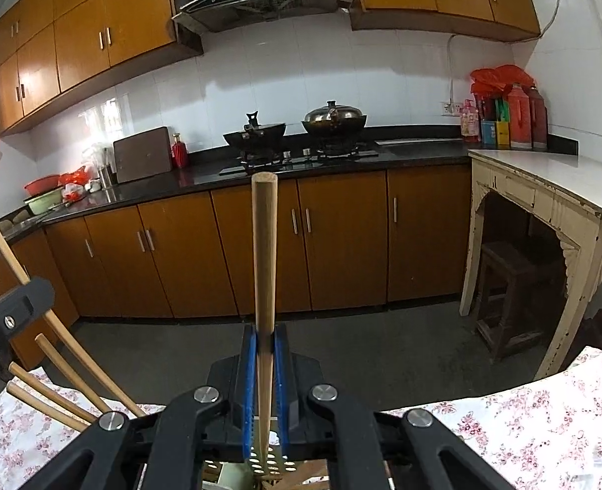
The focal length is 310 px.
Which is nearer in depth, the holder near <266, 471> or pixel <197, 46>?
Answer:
the holder near <266, 471>
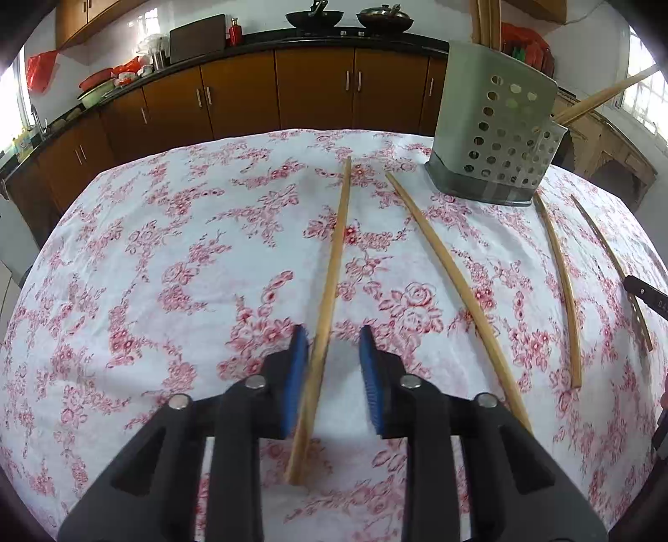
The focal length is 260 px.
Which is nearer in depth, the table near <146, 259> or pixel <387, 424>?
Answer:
pixel <387, 424>
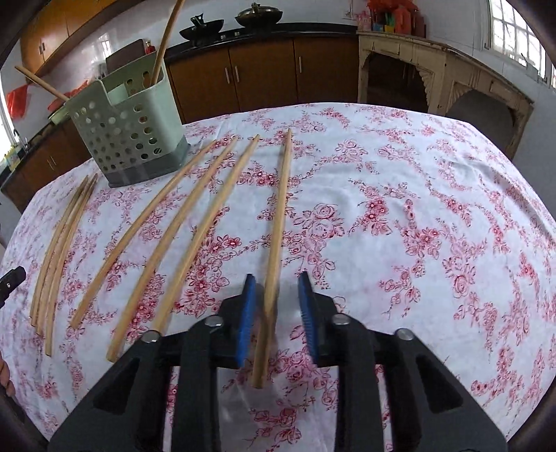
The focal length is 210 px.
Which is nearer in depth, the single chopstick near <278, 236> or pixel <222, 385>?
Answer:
pixel <222, 385>
